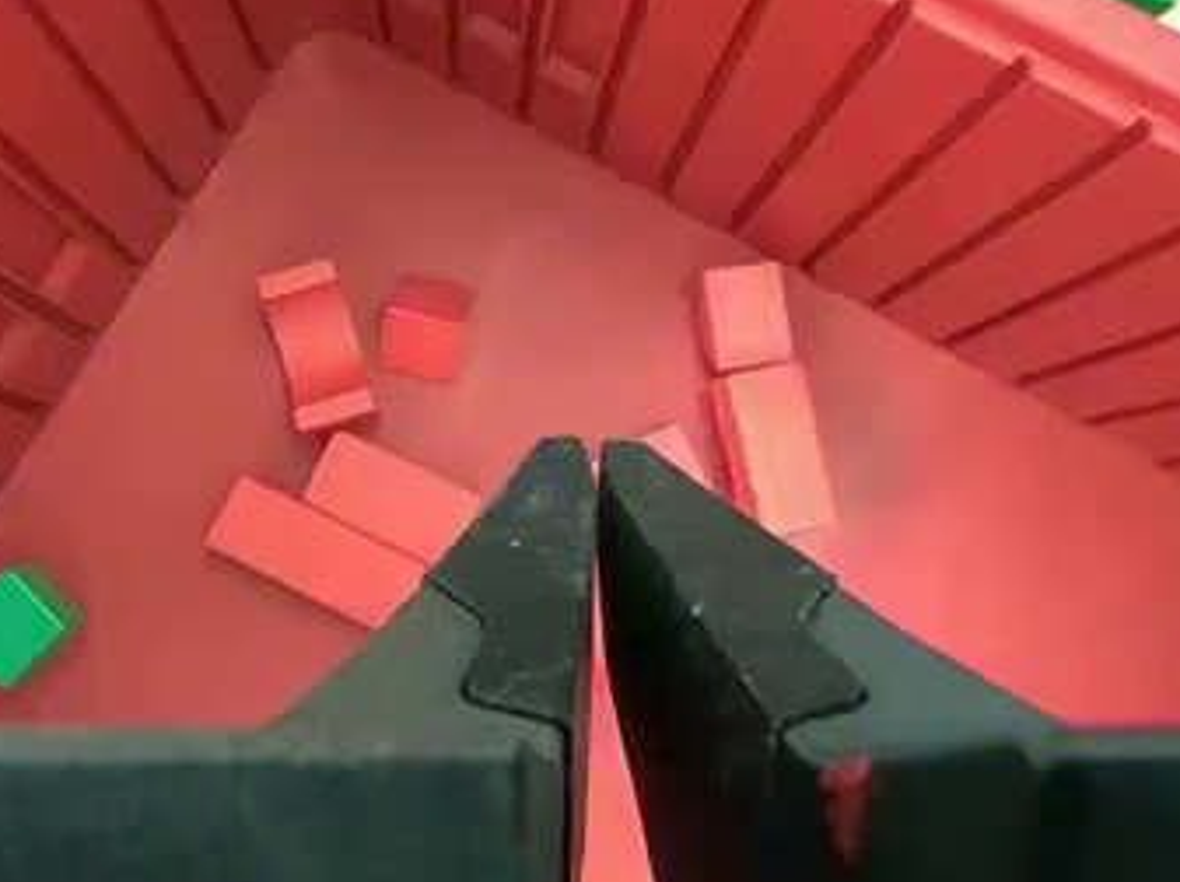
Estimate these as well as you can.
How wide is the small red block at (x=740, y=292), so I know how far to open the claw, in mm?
33 millimetres.
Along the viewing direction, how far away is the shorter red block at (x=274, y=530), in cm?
42.0 centimetres.
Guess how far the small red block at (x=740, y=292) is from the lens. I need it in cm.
43.5 centimetres.
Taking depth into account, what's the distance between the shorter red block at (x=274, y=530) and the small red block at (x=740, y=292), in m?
0.197 metres.
